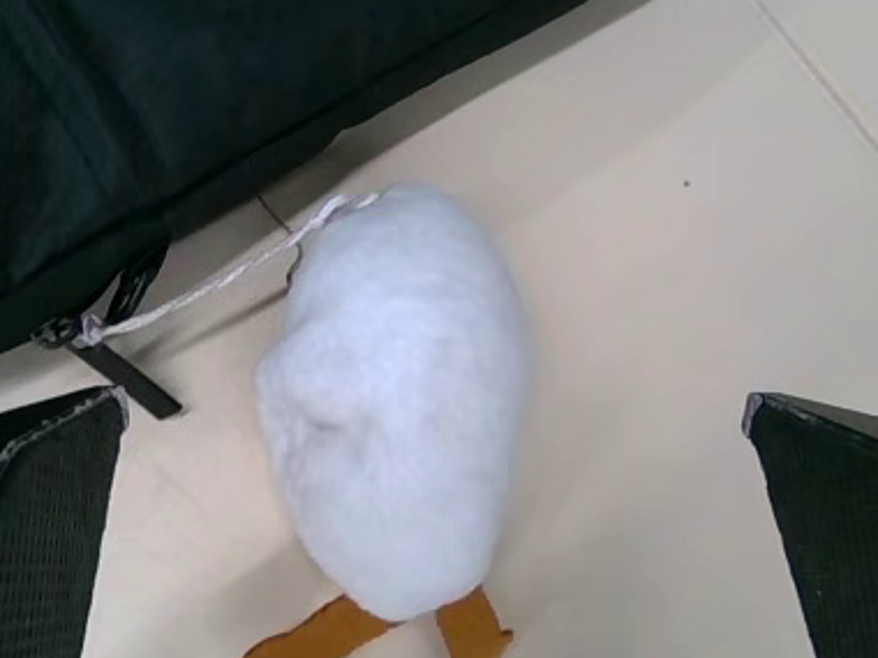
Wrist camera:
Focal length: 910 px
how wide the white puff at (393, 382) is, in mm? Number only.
56
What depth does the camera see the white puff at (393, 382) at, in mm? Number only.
178
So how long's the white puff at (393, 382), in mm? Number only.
92
